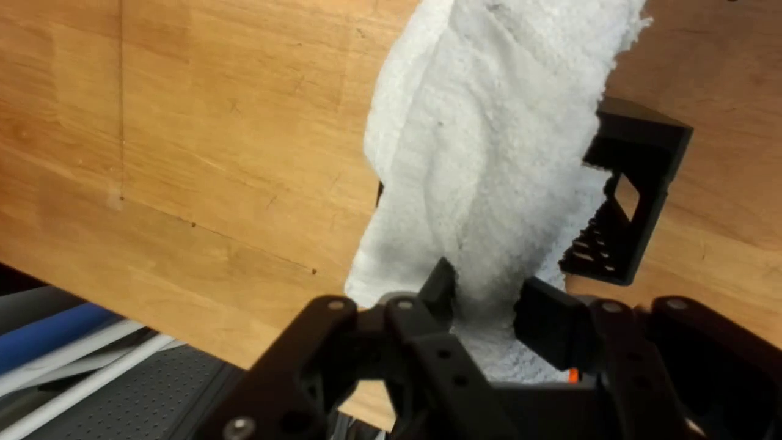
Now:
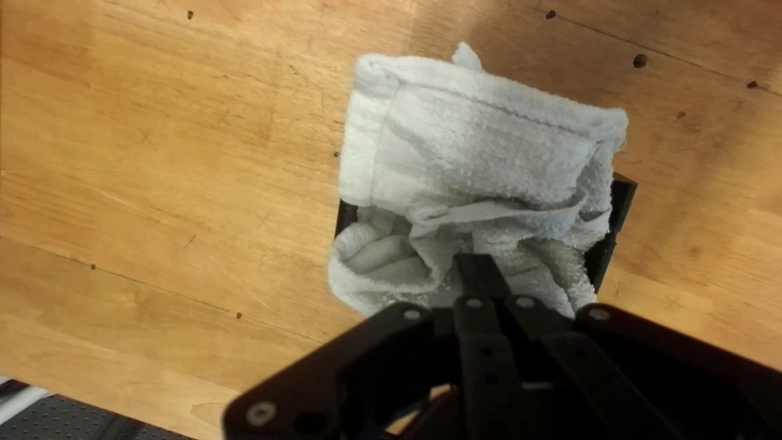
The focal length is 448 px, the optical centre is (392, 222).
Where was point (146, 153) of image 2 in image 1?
[235, 120]
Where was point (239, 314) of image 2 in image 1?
[315, 270]
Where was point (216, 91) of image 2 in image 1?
[292, 59]
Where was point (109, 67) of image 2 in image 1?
[203, 43]
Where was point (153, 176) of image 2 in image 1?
[241, 142]
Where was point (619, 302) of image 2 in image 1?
[705, 268]
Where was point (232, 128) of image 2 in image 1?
[306, 94]
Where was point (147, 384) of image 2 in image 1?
[238, 332]
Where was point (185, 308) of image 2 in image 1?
[268, 264]
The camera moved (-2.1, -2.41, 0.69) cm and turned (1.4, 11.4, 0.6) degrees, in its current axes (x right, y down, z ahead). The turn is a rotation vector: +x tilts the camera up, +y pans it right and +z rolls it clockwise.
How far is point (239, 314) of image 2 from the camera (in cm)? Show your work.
Same point in image 1: (315, 270)
Lens distortion: small
Corrected for the turn = (315, 270) rotated by (-1.4, -11.4, -0.6) degrees = (219, 286)
Parallax in y = 286 - 314 = -28 px
Pixels from centre = 286 - 222 = 64 px
Depth = (focal length * move down - pixels from centre * move ahead) / parallax = (448 * (-2.41) - 64 * 0.69) / (-28) = (-1079.68 - 44.16) / (-28) = -1123.84 / (-28) = 40.1 cm
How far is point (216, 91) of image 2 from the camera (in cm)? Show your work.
Same point in image 1: (292, 59)
Lens distortion: small
Corrected for the turn = (292, 59) rotated by (-1.4, -11.4, -0.6) degrees = (192, 62)
Parallax in y = 62 - 91 = -29 px
Pixels from centre = 62 - 222 = -160 px
Depth = (focal length * move down - pixels from centre * move ahead) / parallax = (448 * (-2.41) - (-160) * 0.69) / (-29) = (-1079.68 - (-110.4)) / (-29) = -969.28 / (-29) = 33.4 cm
